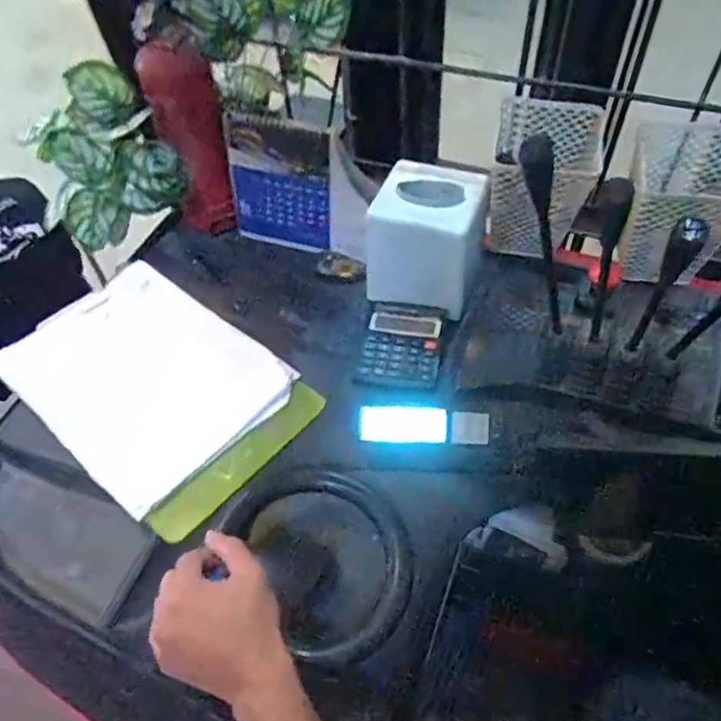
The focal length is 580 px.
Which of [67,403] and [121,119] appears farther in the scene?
[121,119]

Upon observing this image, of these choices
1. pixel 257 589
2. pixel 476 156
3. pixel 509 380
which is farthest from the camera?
pixel 476 156

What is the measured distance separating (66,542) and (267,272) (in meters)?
0.414

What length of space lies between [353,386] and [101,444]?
0.947 ft

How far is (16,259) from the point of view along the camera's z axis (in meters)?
1.394

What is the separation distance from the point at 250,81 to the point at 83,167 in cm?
23.7

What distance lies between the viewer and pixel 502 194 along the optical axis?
0.677 m

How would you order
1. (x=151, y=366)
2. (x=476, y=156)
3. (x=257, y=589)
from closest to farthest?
(x=257, y=589), (x=151, y=366), (x=476, y=156)

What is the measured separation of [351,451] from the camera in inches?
26.63

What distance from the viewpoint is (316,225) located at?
2.679 feet

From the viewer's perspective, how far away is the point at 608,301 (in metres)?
0.706

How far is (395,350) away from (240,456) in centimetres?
22.2

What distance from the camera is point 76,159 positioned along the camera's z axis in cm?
76.7

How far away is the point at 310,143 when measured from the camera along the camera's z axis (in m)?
0.746

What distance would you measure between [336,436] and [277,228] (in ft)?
1.091

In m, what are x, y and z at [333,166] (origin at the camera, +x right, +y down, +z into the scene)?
(-0.032, -0.244, 0.749)

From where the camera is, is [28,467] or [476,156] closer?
[28,467]

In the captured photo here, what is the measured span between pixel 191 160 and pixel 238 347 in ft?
0.943

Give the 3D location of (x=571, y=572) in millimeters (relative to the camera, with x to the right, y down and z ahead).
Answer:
(294, 295, 771)

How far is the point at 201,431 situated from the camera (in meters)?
0.664

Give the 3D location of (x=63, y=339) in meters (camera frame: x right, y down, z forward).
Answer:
(-0.374, -0.025, 0.764)

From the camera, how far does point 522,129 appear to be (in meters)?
0.705
